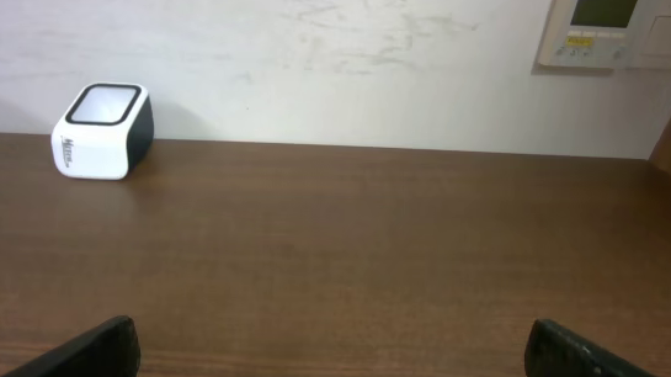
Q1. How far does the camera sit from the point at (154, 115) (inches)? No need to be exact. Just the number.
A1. 24

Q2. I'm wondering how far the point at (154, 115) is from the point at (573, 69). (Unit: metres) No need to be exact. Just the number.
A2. 0.62

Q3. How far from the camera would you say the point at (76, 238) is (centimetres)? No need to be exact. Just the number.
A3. 39

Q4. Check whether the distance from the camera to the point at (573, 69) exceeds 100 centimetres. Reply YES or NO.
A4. NO

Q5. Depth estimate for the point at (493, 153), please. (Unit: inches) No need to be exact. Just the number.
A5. 25

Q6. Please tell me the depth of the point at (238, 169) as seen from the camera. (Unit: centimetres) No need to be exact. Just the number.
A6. 54

